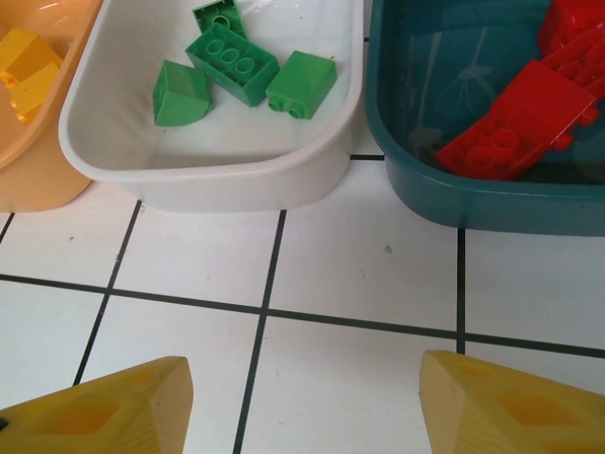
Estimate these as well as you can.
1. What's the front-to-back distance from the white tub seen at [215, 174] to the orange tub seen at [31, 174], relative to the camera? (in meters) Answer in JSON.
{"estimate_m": 0.050}
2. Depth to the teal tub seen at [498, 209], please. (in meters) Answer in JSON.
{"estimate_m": 0.169}
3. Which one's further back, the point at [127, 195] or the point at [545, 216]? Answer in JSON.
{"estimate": "point at [127, 195]"}
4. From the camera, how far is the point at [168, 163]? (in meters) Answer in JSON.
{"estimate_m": 0.267}
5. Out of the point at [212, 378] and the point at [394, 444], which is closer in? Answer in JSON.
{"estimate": "point at [394, 444]"}
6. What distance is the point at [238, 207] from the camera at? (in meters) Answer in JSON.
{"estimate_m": 0.231}
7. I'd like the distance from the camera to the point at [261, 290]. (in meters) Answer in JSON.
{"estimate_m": 0.221}
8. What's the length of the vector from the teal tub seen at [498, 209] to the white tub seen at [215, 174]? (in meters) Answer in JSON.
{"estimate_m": 0.123}
